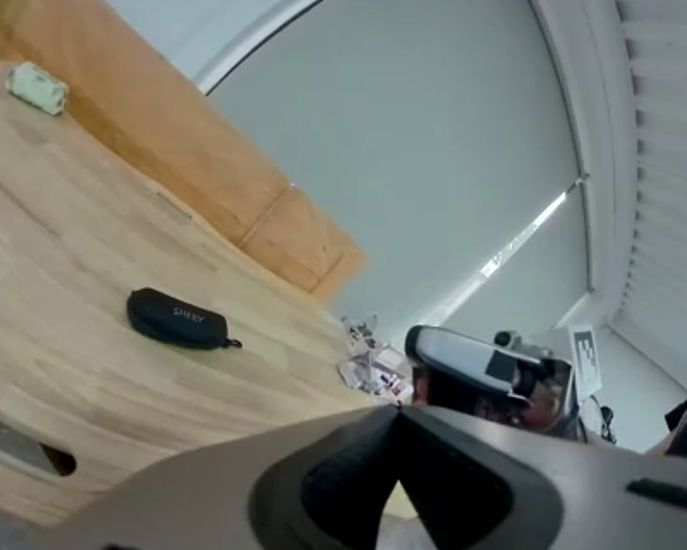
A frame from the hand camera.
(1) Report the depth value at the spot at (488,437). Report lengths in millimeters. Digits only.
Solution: 67
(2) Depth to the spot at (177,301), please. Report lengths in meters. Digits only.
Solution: 0.375
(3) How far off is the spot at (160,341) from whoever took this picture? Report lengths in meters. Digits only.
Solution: 0.356
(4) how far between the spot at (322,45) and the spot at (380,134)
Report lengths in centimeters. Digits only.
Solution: 41.9
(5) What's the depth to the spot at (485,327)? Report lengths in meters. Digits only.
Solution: 1.930
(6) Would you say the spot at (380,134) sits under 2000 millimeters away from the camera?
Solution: Yes.
